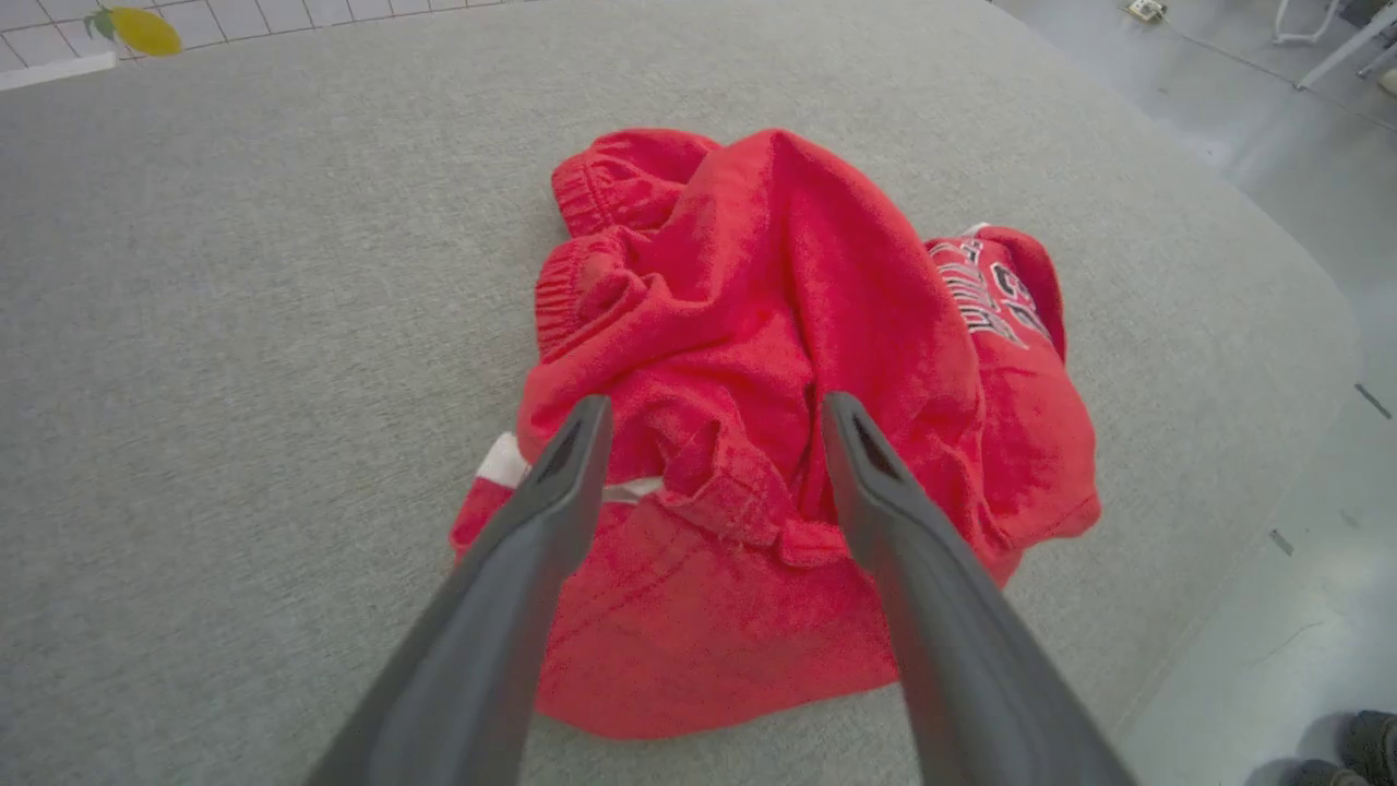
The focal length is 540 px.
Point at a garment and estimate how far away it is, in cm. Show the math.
Pixel: (744, 293)
Edge pixels: (717, 726), (871, 184)
Size in pixels = sqrt((871 - 717)^2 + (726 - 184)^2) = 563 px
Actual size ≈ 16.4 cm
Depth = focal length * actual size / size in pixels = 540 * 16.4 / 563 = 15.7 cm
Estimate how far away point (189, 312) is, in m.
0.168
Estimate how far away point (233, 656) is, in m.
0.129
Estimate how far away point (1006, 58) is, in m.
0.414
